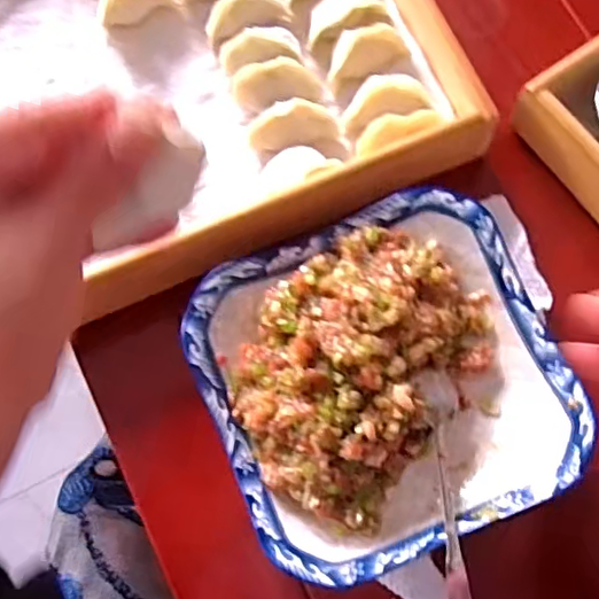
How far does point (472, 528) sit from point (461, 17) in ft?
1.10

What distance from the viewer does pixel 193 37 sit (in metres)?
0.47

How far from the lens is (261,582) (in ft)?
1.16

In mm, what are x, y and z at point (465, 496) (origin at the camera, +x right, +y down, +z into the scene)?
(88, 105, 337)

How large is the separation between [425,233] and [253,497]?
17.6 centimetres

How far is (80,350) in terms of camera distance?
40.6 cm

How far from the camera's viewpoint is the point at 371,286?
34.6cm

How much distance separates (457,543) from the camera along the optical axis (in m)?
0.32

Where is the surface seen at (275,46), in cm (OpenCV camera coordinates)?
(-1.4, -15.4, 43.9)

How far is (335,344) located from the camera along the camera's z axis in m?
0.33

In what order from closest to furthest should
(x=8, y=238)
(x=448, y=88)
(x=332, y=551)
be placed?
(x=8, y=238), (x=332, y=551), (x=448, y=88)

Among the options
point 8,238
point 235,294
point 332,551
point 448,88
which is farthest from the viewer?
point 448,88

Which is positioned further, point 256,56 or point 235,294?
point 256,56

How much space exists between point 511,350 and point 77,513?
12.90 inches

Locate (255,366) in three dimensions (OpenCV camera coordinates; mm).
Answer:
(-23, 38, 353)

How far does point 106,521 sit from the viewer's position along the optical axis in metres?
0.47

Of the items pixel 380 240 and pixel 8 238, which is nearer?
pixel 8 238

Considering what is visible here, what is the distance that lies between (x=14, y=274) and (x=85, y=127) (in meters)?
0.06

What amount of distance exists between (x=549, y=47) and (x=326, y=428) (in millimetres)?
306

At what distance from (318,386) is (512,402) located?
111 millimetres

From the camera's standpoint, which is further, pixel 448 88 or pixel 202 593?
pixel 448 88

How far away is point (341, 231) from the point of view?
38.5 centimetres

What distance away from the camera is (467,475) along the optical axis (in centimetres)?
34.4
